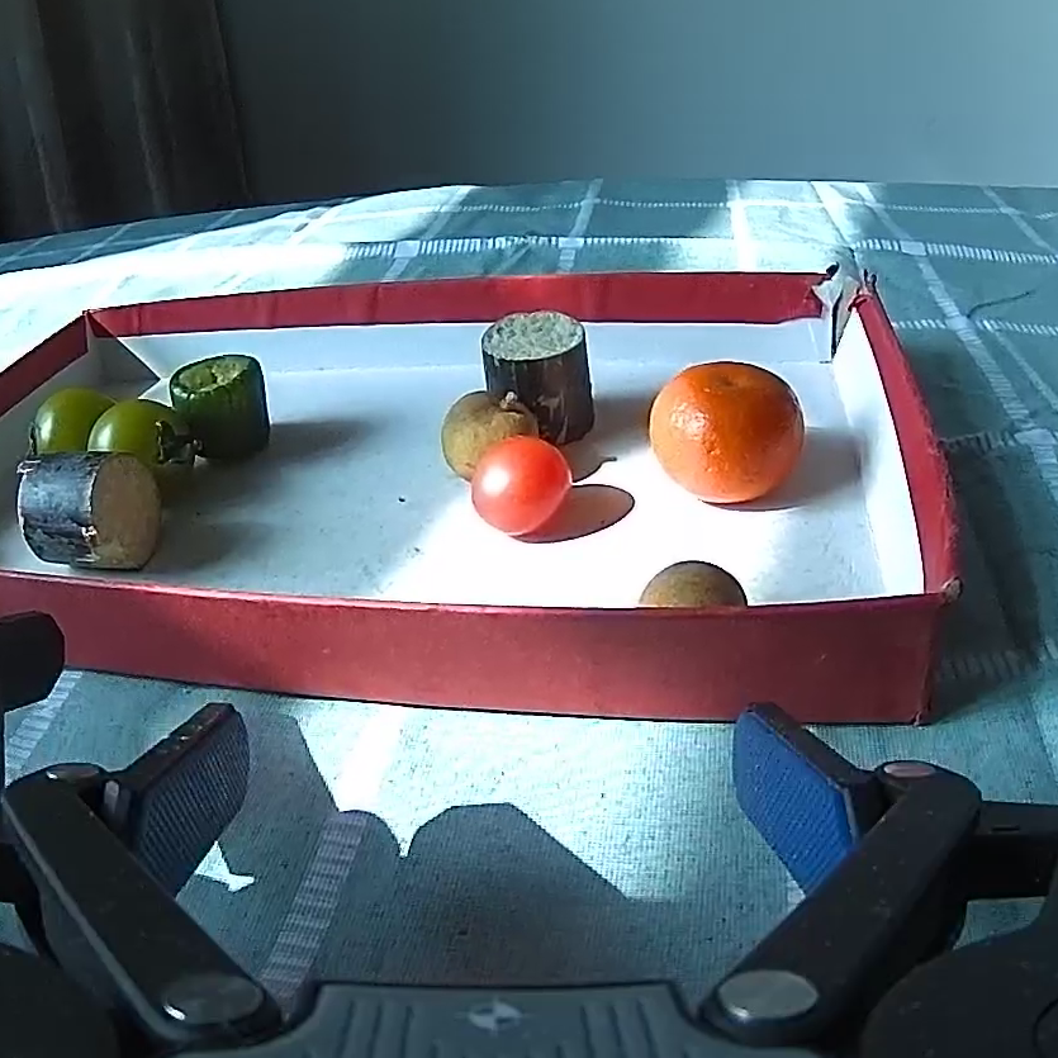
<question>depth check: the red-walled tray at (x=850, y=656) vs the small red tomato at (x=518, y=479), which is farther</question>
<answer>the small red tomato</answer>
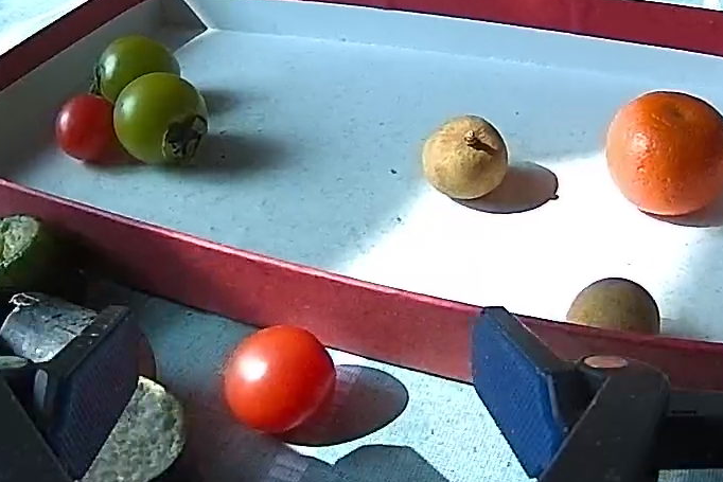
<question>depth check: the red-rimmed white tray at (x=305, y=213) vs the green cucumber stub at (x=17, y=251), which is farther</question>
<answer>the red-rimmed white tray</answer>
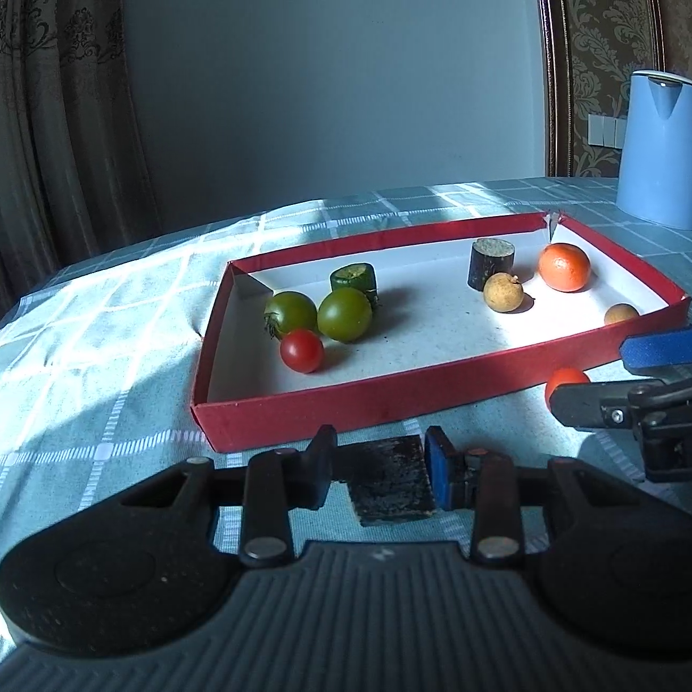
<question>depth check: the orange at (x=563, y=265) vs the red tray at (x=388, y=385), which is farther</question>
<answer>the orange</answer>
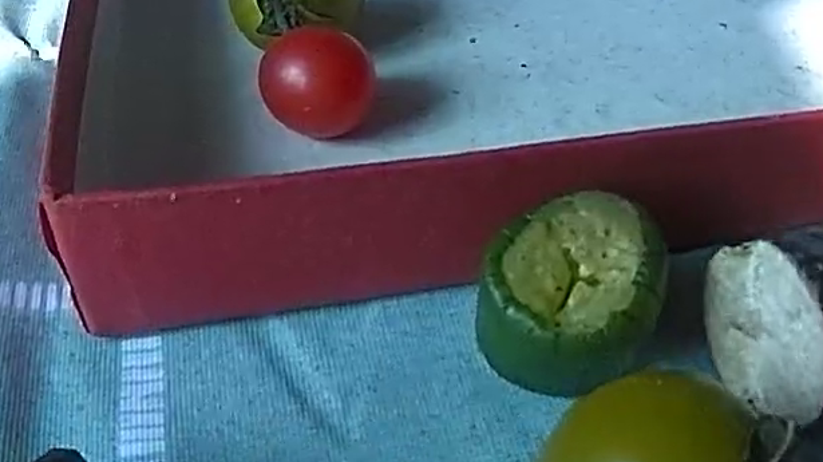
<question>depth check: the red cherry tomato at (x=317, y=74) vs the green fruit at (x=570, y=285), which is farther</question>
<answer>the red cherry tomato</answer>
